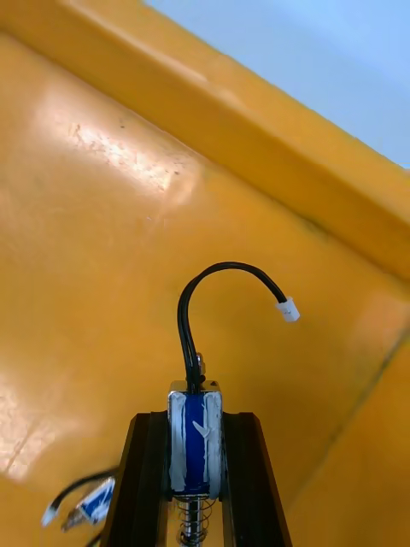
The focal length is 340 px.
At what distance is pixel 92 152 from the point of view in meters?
0.18

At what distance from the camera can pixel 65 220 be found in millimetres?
185

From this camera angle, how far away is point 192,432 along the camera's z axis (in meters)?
0.09

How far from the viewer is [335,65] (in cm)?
18.2

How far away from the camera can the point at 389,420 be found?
0.17 metres

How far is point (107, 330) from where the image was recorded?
18.9cm

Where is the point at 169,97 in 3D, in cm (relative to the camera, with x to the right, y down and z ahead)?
(-1.1, -6.9, 13.8)

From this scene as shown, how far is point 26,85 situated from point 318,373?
228mm

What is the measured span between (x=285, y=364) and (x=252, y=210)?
0.09m

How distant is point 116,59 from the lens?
132 millimetres

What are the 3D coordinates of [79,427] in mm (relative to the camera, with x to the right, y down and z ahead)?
(-68, 94, 193)

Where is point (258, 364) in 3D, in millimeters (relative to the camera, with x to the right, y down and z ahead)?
(35, 57, 191)

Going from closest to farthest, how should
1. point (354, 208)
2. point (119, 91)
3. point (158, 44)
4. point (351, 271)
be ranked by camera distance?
point (158, 44)
point (354, 208)
point (119, 91)
point (351, 271)

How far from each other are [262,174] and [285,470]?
16.9 centimetres

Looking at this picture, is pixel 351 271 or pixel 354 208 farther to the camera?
pixel 351 271

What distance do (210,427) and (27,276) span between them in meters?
0.14

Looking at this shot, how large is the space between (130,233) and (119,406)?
99 millimetres

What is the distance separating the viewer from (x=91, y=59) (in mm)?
147

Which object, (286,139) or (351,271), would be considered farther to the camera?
(351,271)

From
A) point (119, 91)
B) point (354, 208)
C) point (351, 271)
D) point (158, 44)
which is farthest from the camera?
point (351, 271)

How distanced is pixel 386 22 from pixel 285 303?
0.534 feet

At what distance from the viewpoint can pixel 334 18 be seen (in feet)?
0.59

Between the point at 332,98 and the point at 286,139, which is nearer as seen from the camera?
the point at 286,139
